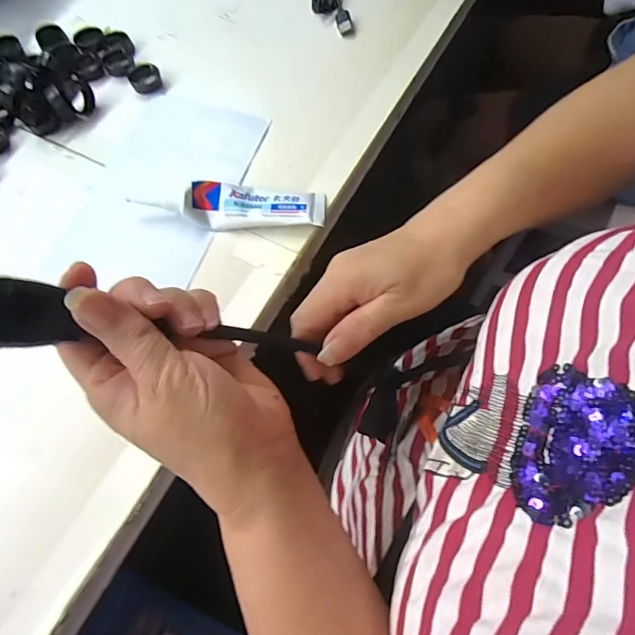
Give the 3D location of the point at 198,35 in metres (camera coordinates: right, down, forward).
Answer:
(-0.120, -0.283, 0.449)

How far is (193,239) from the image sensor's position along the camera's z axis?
357 mm

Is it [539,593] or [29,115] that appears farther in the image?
[29,115]

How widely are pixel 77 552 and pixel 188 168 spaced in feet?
0.960

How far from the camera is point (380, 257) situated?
25.7cm

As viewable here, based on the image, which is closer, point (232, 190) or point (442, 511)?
point (442, 511)

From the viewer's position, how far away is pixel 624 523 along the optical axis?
0.156 metres

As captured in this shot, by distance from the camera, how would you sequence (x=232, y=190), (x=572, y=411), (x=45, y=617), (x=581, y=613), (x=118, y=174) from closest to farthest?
(x=581, y=613)
(x=572, y=411)
(x=45, y=617)
(x=232, y=190)
(x=118, y=174)

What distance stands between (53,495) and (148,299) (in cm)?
16.9

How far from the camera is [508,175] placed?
0.272 meters

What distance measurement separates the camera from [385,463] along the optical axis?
301mm

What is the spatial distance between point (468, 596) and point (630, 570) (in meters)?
0.057

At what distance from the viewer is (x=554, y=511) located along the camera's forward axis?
0.582ft

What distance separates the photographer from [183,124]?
39.6 centimetres

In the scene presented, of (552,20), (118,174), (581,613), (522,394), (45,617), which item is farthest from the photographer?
(552,20)

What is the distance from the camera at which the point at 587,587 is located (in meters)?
0.148

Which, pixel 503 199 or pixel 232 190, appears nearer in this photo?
pixel 503 199

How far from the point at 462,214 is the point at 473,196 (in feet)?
0.052

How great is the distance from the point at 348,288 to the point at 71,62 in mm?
369

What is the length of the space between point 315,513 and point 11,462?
0.207 metres

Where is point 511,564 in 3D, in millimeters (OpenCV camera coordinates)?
(74, 94, 171)

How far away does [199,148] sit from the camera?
1.267 ft

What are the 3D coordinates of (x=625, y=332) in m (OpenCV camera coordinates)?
(0.133, 0.006, 0.192)
